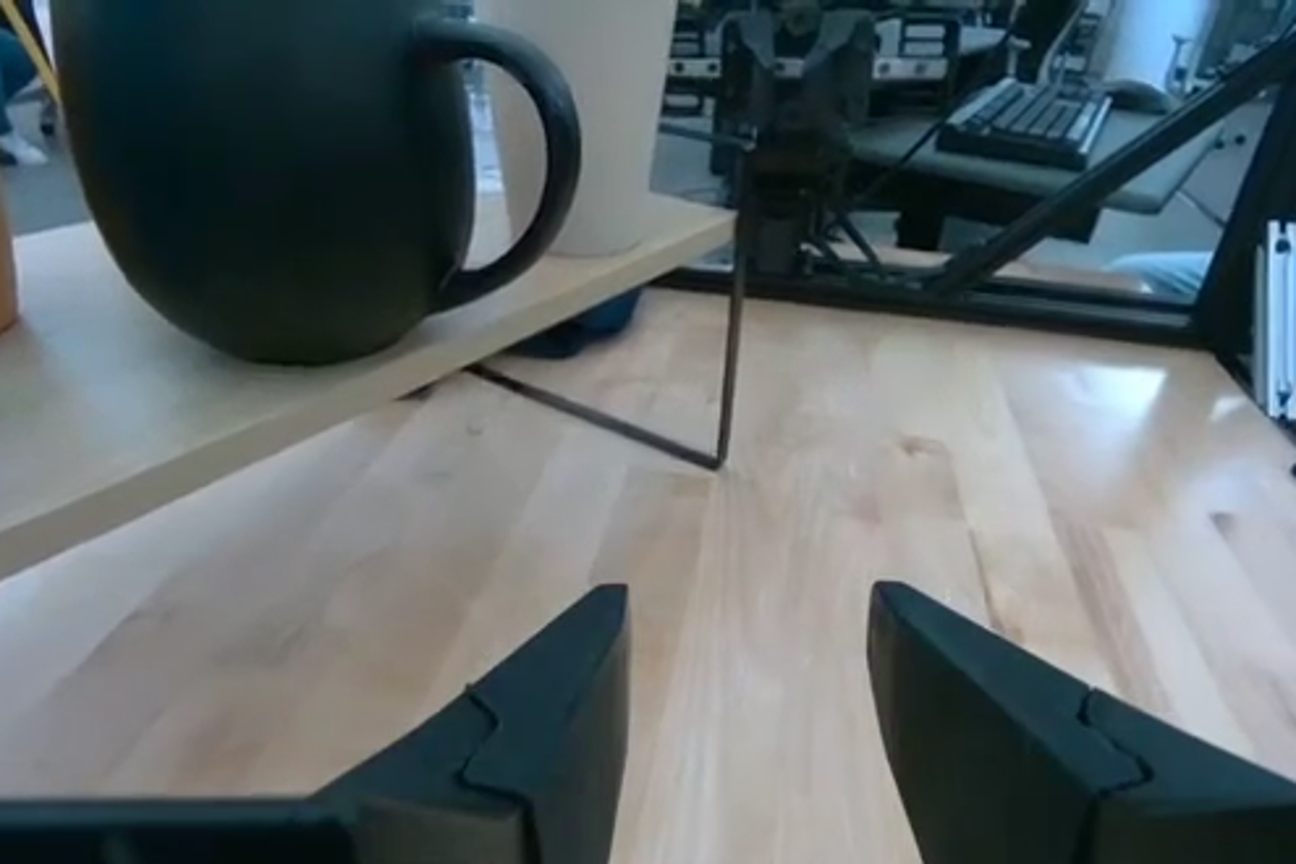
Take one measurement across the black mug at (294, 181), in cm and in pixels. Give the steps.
True size ≈ 12.5 cm
Opposite edges: (82, 181), (577, 181)
Size in pixels = 577 − 82 = 495 px
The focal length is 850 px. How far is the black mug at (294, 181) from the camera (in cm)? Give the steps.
Depth = focal length × true size ÷ size in pixels = 850 × 12.5 ÷ 495 = 21.5 cm
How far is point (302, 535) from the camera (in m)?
0.426
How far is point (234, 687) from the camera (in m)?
0.341
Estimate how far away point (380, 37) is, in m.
0.203
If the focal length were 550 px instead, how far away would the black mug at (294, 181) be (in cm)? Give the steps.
Depth = focal length × true size ÷ size in pixels = 550 × 12.5 ÷ 495 = 13.9 cm
